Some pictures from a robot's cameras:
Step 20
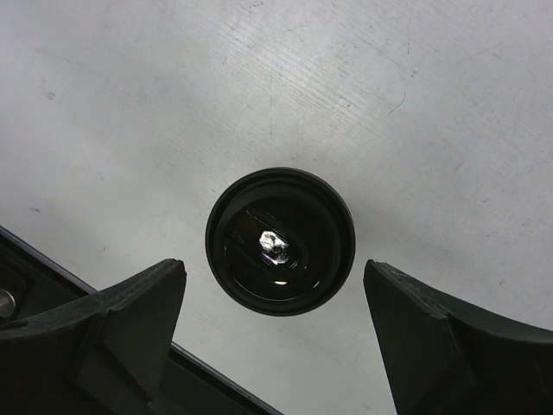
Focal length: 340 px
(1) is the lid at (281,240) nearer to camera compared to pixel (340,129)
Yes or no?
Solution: yes
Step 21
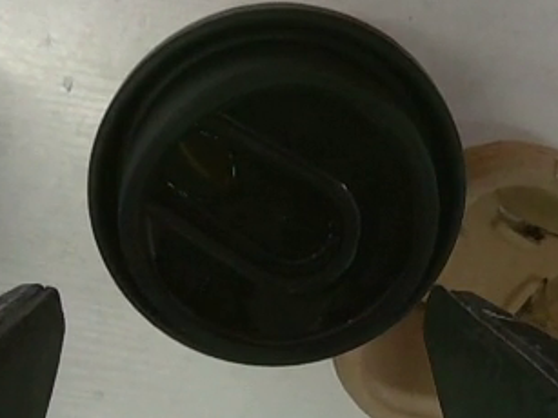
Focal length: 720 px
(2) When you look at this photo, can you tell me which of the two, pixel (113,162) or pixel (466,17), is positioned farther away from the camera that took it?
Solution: That's pixel (466,17).
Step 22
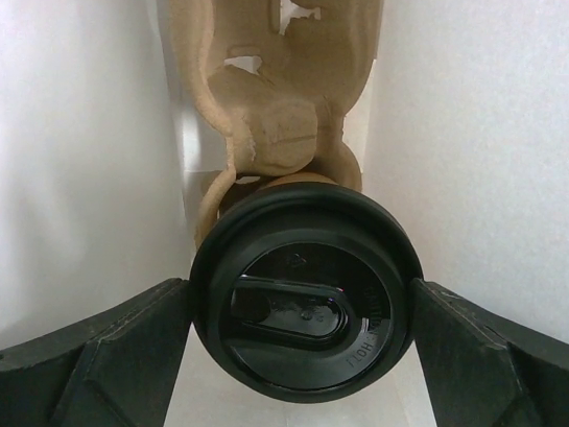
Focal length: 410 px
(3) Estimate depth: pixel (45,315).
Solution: Roughly 22.4 centimeters.
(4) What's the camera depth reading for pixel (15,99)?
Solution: Maybe 18.4 centimeters.
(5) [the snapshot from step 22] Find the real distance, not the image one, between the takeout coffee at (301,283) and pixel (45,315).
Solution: Estimated: 16.3 centimeters.
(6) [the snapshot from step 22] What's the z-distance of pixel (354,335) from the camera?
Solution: Maybe 14.1 centimeters.
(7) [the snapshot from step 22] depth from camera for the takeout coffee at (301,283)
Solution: Around 13.7 centimeters.
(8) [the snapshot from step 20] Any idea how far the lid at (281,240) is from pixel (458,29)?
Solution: Just about 20.9 centimeters.
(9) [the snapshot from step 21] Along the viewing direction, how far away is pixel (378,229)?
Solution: Maybe 16.2 centimeters.
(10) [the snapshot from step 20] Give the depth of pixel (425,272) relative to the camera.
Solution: 28.7 centimeters, roughly.
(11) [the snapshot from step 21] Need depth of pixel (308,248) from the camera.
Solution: That's 16.3 centimeters.
